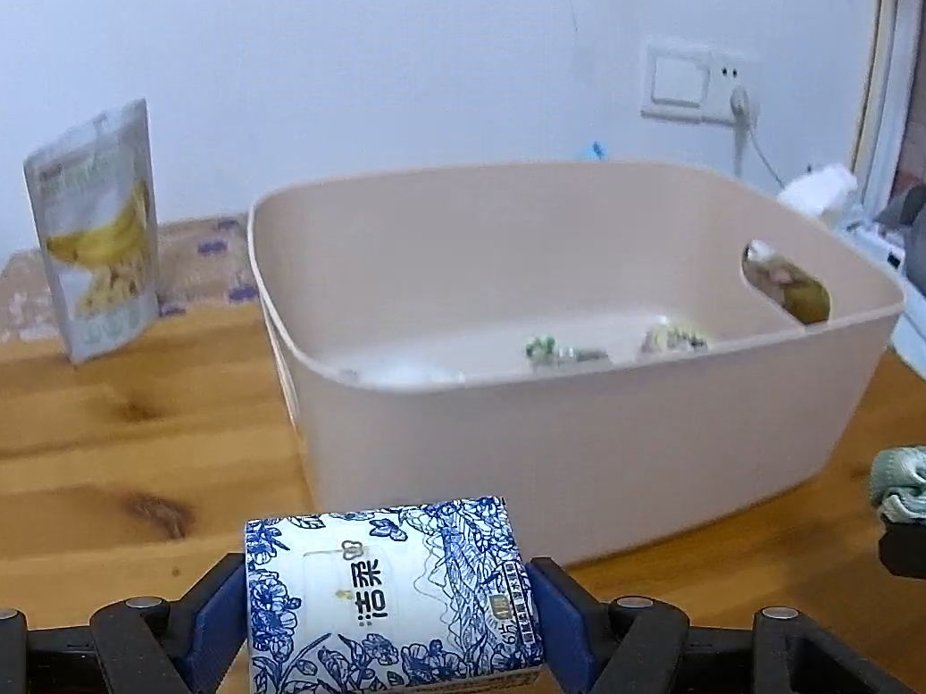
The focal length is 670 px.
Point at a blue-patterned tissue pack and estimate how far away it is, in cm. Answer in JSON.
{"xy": [391, 606], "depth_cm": 13.1}
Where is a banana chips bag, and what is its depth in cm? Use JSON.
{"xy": [88, 182], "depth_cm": 37.1}
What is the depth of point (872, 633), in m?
0.23
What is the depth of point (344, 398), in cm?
19.1
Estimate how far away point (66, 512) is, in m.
0.31
